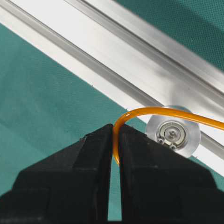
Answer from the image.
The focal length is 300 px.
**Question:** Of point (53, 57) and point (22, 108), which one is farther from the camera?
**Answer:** Point (22, 108)

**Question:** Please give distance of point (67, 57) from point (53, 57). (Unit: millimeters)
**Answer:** 10 millimeters

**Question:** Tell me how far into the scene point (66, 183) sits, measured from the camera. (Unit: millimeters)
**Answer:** 76 millimeters

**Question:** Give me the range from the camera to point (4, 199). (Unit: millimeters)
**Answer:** 70 millimeters

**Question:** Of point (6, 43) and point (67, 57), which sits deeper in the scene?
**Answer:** Point (6, 43)

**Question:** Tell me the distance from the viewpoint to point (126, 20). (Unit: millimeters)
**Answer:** 204 millimeters

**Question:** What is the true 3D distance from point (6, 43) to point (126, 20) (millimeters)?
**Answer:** 109 millimeters

